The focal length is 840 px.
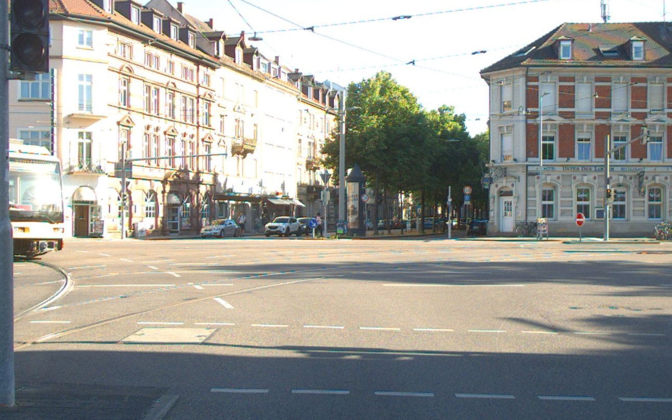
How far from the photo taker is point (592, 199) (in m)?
57.8

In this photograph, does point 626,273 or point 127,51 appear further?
point 127,51

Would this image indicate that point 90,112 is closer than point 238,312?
No

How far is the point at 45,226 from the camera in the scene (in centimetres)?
2368

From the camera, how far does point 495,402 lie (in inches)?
267

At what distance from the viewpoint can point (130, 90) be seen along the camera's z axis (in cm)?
6238

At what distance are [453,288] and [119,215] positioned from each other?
47.9 metres

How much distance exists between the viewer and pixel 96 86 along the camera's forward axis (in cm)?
5863

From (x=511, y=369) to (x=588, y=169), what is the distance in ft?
170

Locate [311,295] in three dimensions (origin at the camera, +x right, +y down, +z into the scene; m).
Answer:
(-0.42, 1.40, 14.45)

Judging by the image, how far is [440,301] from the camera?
45.6 ft

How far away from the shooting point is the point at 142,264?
22.6 meters

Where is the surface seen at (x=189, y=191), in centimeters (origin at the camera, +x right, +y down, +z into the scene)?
(-1250, -150, 7228)

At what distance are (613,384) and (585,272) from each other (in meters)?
13.3

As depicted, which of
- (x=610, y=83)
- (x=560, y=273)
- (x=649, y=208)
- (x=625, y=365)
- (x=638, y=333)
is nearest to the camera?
(x=625, y=365)

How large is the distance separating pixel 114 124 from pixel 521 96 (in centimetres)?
2872

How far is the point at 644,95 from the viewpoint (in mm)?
57782

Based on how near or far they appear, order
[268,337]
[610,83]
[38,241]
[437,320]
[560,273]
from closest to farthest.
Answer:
[268,337] < [437,320] < [560,273] < [38,241] < [610,83]

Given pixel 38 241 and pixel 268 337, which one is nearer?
pixel 268 337

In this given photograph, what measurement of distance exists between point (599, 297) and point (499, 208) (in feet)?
148

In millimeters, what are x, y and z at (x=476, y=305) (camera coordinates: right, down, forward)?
(2255, 1448, 13415)

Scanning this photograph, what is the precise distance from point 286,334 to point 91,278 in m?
9.50

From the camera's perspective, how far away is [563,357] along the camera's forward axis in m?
8.87
